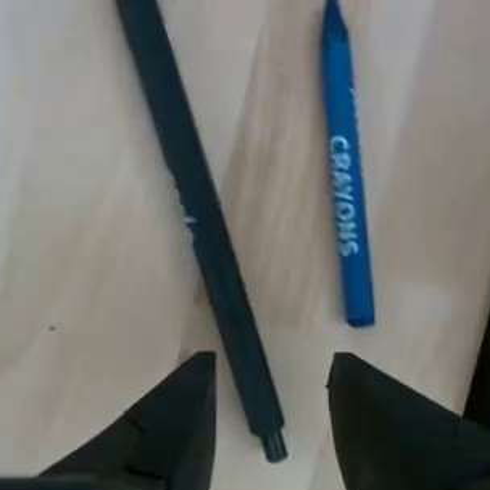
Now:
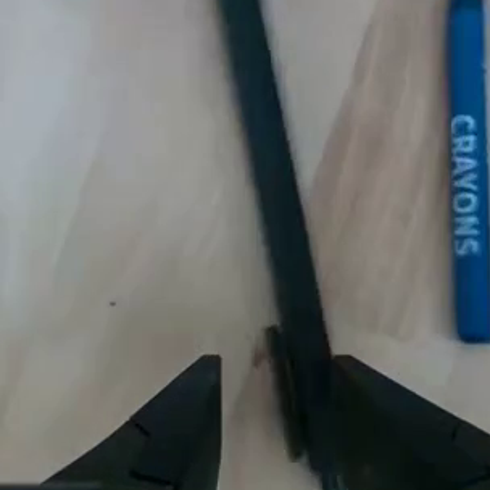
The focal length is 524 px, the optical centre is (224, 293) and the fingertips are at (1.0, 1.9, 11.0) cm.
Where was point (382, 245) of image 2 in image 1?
[281, 250]
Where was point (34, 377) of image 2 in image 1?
out of view
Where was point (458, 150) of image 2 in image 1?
[336, 166]
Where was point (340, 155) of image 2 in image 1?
[240, 176]
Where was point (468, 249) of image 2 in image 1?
[350, 249]
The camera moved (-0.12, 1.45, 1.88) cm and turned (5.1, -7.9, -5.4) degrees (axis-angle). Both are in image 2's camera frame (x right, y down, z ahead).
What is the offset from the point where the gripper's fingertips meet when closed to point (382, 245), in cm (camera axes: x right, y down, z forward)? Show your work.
Match in image 1: (281, 250)
Lens distortion: small
With the camera's turn undone = (281, 250) rotated by (-5.1, 7.9, 5.4) degrees = (357, 305)
Shift in y = 305 - 245 = 60 px
Pixels from centre = 305 - 293 = 12 px
Depth = (focal length * move down - pixels from centre * move ahead) / shift = (524 * 1.45 - 12 * 1.88) / 60 = (759.8 - 22.56) / 60 = 737.24 / 60 = 12.3 cm
Right of the camera = (x - centre x) * depth / focal length = (382 - 224) * 12.3 / 524 = 3.7 cm
Down from the camera = (y - centre y) * depth / focal length = (245 - 293) * 12.3 / 524 = -1.1 cm
Offset = (right, down, depth) - fingertips = (3.7, -1.1, 12.3) - (1.0, 1.9, 11.0) = (2.7, -3.0, 1.3) cm
Between the fingers? no
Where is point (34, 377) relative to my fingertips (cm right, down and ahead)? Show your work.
Match in image 1: out of view, so can't triangulate
Estimated depth: about 11.2 cm
Right of the camera = (x - centre x) * depth / focal length = (34 - 224) * 11.2 / 524 = -4.1 cm
Down from the camera = (y - centre y) * depth / focal length = (377 - 293) * 11.2 / 524 = 1.8 cm
Offset = (right, down, depth) - fingertips = (-4.1, 1.8, 11.2) - (1.0, 1.9, 11.0) = (-5.1, -0.1, 0.2) cm
Between the fingers? no
